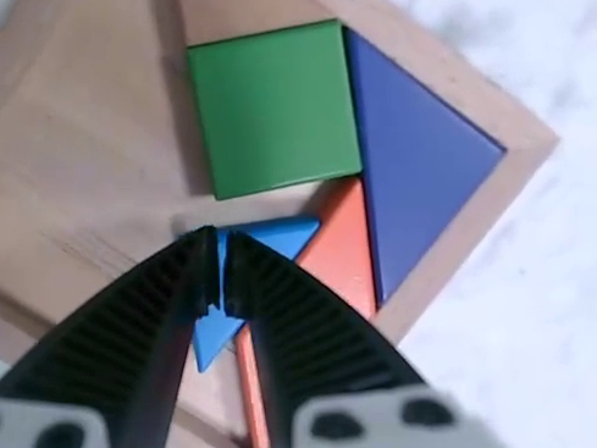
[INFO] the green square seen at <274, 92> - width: 34 mm
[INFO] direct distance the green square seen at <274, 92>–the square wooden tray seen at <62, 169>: 53 mm
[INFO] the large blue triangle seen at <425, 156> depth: 128 mm
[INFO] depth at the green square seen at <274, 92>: 123 mm
